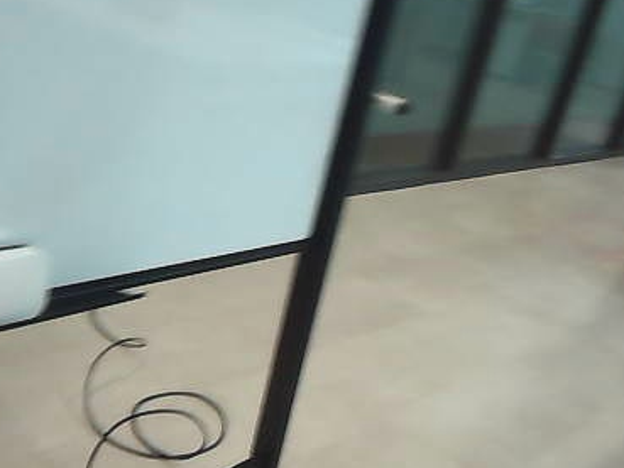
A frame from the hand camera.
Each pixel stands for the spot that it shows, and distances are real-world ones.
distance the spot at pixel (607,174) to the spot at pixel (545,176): 2.1 ft
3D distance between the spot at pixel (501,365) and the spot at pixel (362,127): 4.9 ft
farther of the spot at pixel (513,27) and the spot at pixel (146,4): the spot at pixel (513,27)
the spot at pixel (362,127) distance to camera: 2.9 ft
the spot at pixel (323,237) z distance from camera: 3.1 ft
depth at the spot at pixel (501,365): 7.3 ft
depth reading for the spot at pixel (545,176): 15.0 ft
